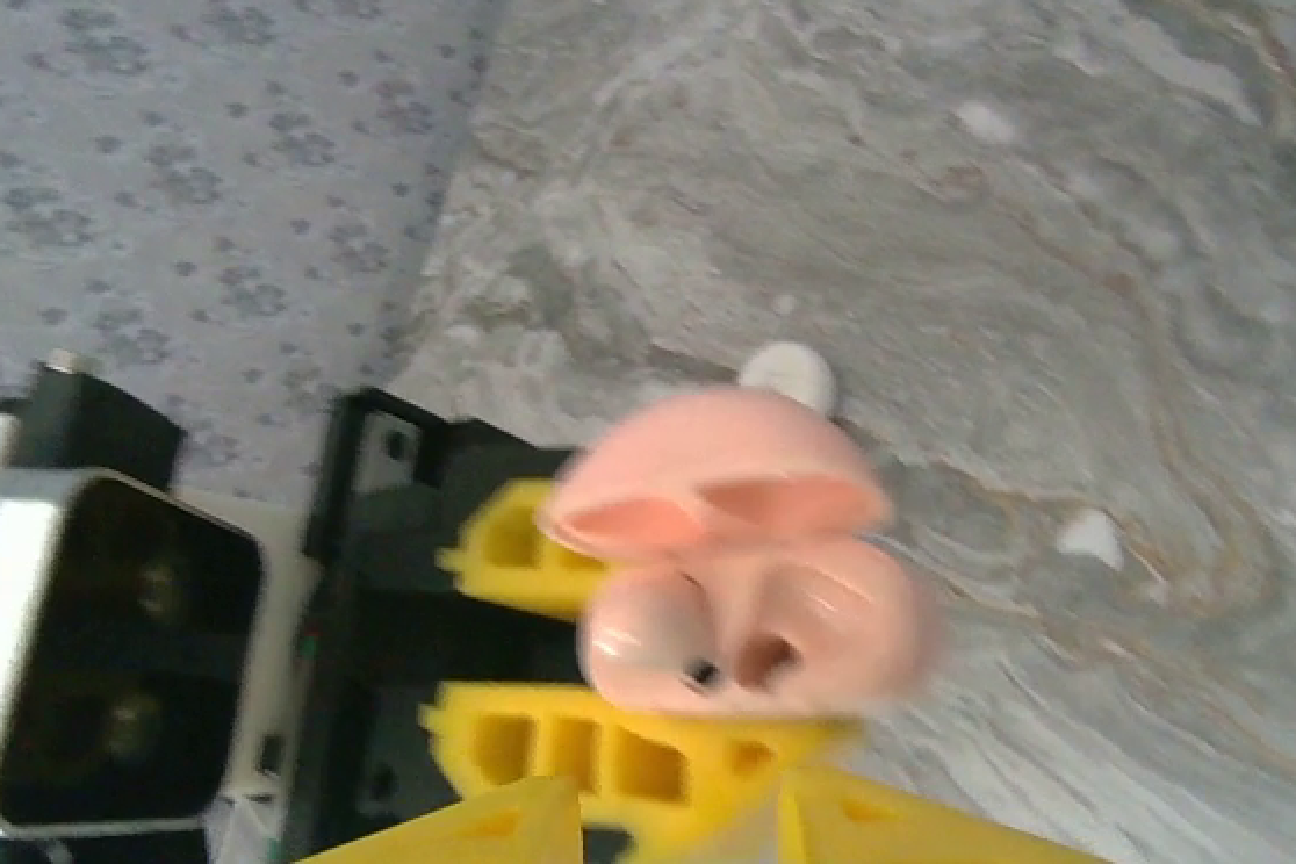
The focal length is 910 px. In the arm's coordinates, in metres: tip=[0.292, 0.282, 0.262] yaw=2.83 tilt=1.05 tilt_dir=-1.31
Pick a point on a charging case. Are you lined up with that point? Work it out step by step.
Charging case: pixel (742, 551)
Where the gripper would land if lowered vertically: (1262, 809)
Offset right in the picture ≈ -0.004 m
Offset up in the picture ≈ 0.033 m
Picture right, in the arm's axes = (cos(yaw), sin(yaw)) = (cos(2.83), sin(2.83)) = (-0.952, 0.307)
Picture up, in the arm's axes = (-sin(yaw), cos(yaw)) = (-0.307, -0.952)
Move = offset right × picture right + offset up × picture up = -0.004 × (-0.952, 0.307) + 0.033 × (-0.307, -0.952) = (-0.006, -0.033) m
New position = tip + move = (0.292, 0.282) + (-0.006, -0.033) = (0.286, 0.249) m
Distance to move = √((-0.006)² + (-0.033)²) = 0.034 m
Lined up (within 0.02 m)? 0.034 ≥ 0.02, so no
